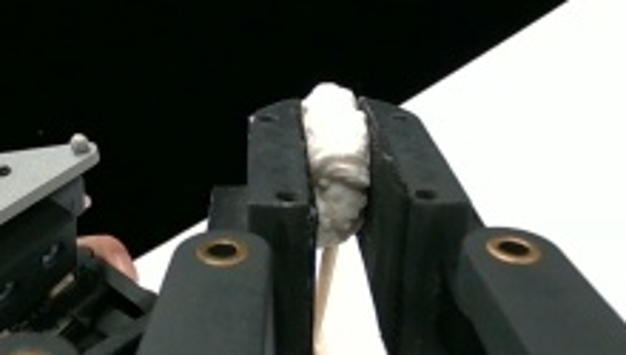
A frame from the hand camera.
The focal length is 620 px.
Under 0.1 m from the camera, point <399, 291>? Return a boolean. true
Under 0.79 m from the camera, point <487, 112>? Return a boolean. true
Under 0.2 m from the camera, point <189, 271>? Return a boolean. true
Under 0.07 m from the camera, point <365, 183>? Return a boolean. false
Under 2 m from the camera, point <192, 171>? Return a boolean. true
